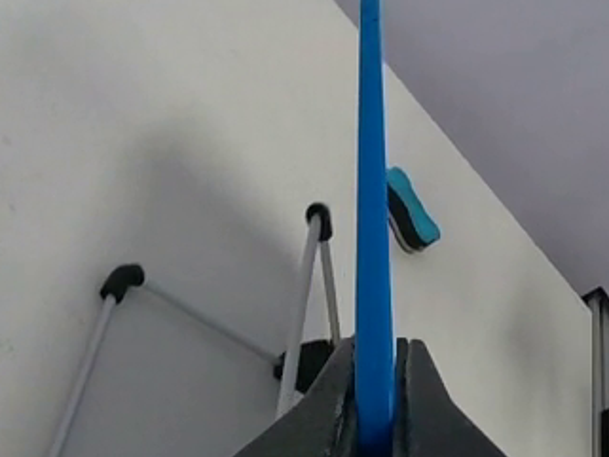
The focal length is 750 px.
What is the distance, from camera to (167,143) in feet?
1.52

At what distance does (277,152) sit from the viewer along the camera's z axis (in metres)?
0.55

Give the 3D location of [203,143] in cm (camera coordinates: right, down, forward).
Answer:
(-6.2, -5.3, 49.0)

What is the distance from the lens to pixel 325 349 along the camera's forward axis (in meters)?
0.41

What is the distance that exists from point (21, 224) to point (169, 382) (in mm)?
98

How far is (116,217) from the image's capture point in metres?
0.40

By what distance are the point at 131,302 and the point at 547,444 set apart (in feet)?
1.26

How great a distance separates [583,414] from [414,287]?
9.55 inches

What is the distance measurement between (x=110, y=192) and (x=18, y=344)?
110 millimetres

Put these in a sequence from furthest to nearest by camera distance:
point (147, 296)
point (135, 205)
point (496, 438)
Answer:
point (496, 438)
point (135, 205)
point (147, 296)

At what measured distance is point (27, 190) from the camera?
0.37 metres

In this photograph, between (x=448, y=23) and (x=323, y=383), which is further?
(x=448, y=23)

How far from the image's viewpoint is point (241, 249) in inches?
17.99

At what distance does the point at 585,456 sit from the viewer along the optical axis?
2.071 ft

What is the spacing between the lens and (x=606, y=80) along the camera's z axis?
30.55 inches

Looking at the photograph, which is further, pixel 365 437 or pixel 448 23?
pixel 448 23

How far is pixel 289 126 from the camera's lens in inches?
22.73

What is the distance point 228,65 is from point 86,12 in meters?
0.11

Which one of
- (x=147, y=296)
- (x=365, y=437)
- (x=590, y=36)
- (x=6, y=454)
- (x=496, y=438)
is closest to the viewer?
(x=365, y=437)

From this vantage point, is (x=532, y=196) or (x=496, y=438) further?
(x=532, y=196)

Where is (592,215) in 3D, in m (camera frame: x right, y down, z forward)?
(0.340, -0.017, 0.846)

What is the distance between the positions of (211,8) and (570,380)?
46.8cm

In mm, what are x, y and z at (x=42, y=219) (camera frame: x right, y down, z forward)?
(-120, -4, 368)
